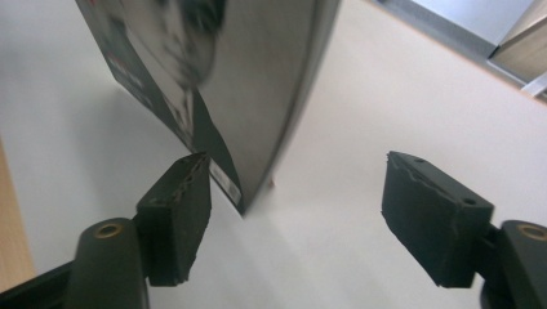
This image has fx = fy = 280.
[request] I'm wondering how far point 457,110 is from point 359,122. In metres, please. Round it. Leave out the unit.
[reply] 0.12
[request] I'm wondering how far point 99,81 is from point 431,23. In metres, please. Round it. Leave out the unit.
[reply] 1.85
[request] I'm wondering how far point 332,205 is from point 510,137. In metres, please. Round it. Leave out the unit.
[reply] 0.22
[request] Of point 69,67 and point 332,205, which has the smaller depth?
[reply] point 332,205
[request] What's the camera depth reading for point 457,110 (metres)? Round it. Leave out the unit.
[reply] 0.32
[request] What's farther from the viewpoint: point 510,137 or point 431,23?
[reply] point 431,23
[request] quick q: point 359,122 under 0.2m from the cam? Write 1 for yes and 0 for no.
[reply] 0
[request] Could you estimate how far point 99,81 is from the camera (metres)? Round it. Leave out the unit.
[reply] 0.31
